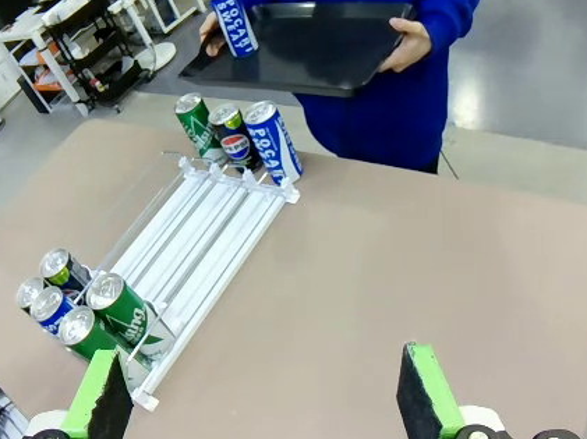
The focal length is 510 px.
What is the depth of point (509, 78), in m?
2.156
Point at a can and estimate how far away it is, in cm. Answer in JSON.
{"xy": [265, 123], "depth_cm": 70.8}
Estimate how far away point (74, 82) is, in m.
3.421
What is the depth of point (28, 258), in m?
0.912
